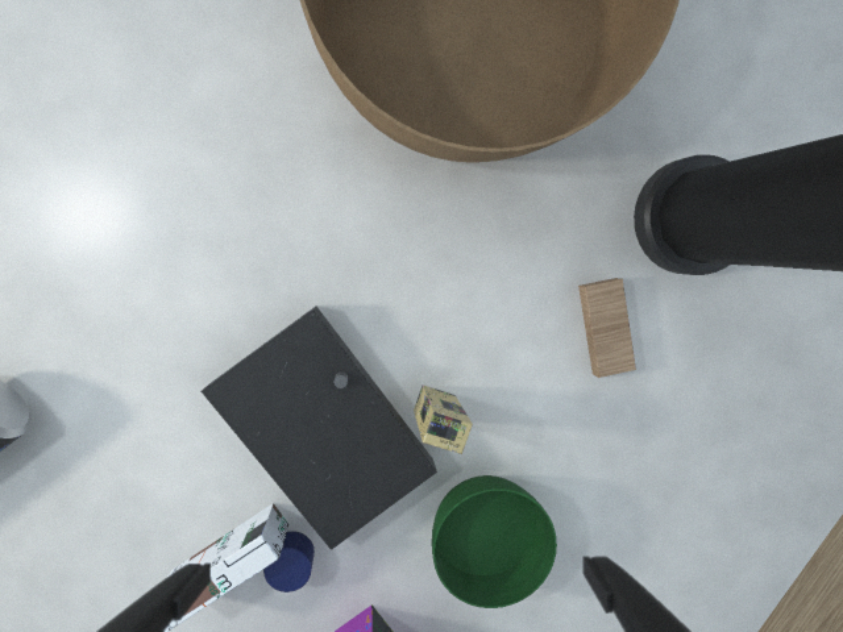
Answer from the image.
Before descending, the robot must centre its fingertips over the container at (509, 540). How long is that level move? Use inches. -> 6.1 inches
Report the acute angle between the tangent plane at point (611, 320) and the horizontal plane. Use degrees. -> 0 degrees
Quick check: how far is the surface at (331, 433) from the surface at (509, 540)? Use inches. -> 6.8 inches
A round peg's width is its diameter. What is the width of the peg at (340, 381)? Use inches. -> 0.4 inches
